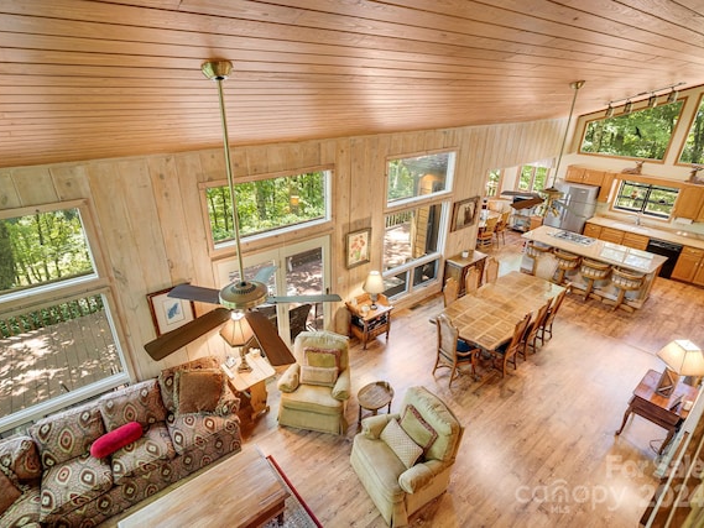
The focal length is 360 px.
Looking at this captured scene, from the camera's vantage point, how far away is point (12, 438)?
3362mm

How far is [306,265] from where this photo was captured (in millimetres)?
6059

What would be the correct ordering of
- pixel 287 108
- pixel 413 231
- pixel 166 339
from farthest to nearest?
pixel 413 231, pixel 287 108, pixel 166 339

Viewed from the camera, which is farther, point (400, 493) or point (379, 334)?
point (379, 334)

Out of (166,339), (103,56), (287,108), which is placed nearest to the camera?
(103,56)

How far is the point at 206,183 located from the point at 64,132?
1.61 m

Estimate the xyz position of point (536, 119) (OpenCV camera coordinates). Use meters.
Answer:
(3.87, -3.05, 7.78)

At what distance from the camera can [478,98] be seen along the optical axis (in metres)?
4.05

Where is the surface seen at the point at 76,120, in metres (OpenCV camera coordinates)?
(-1.66, -0.86, 2.10)

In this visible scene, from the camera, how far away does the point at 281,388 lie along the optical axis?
4370mm

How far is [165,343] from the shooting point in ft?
7.47

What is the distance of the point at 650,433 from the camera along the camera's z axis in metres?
4.61

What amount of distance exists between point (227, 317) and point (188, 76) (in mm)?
1393

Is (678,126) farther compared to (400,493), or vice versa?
(678,126)

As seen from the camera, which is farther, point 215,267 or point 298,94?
point 215,267

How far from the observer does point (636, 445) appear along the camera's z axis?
14.5 feet

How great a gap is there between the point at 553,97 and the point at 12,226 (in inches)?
261

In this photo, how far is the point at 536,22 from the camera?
1.99m

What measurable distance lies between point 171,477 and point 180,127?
3.55 metres

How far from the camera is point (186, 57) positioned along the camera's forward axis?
157 cm

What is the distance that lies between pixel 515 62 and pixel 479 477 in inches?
159

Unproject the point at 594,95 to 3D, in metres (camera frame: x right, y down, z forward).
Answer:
(3.73, -2.60, 5.74)

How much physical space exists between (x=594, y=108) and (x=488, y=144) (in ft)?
9.68
